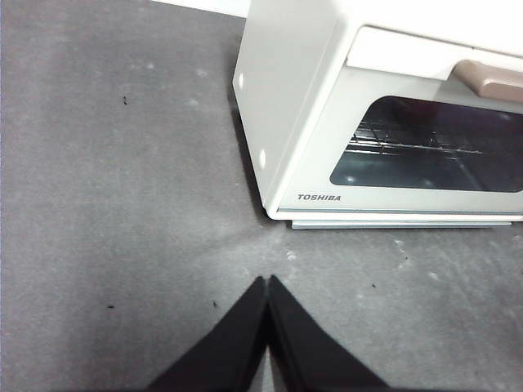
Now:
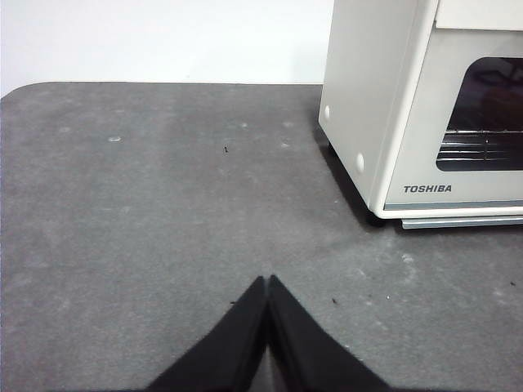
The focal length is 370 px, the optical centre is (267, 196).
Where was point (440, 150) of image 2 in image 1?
[336, 166]
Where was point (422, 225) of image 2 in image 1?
[310, 226]
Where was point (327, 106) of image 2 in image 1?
[242, 74]
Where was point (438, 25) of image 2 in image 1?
[348, 64]
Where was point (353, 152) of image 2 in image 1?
[258, 145]
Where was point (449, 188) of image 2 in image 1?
[338, 198]
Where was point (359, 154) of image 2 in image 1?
[263, 151]
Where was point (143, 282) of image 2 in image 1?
[10, 280]
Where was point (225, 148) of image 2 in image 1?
[124, 98]
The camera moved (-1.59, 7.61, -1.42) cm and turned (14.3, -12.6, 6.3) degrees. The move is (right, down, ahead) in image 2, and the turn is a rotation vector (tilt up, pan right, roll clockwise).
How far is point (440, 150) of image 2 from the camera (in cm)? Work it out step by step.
Same point in image 1: (336, 166)
Lens distortion: small
Corrected for the turn = (336, 166) rotated by (-14.3, 12.6, -6.3) degrees = (428, 248)
Disparity in y = 248 - 150 = 98 px
Pixels from centre = 248 - 196 = 52 px
Depth = (focal length × move down - pixels from centre × move ahead) / disparity = (370 × 7.61 - 52 × (-1.42)) / 98 = (2815.7 - (-73.84)) / 98 = 2889.54 / 98 = 29.5 cm
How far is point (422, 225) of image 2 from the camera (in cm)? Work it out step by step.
Same point in image 1: (310, 226)
Lens distortion: small
Corrected for the turn = (310, 226) rotated by (-14.3, 12.6, -6.3) degrees = (410, 317)
Disparity in y = 317 - 225 = 92 px
Pixels from centre = 317 - 196 = 121 px
Depth = (focal length × move down - pixels from centre × move ahead) / disparity = (370 × 7.61 - 121 × (-1.42)) / 92 = (2815.7 - (-171.82)) / 92 = 2987.52 / 92 = 32.5 cm
